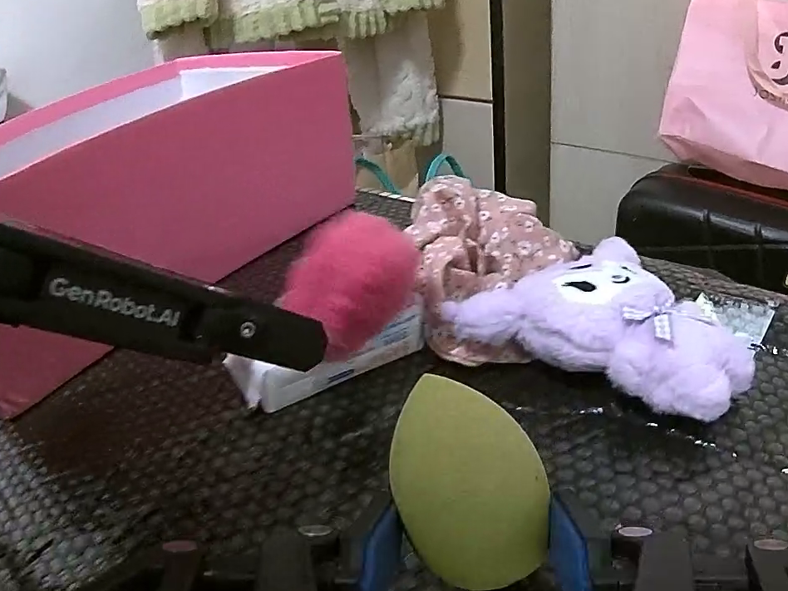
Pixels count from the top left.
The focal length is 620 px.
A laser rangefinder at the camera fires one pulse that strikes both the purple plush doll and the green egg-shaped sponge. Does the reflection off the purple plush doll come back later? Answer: Yes
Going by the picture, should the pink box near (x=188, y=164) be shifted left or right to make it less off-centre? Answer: Right
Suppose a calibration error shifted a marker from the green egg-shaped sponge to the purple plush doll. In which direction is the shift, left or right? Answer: Right
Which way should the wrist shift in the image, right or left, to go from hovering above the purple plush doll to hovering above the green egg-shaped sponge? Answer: Left
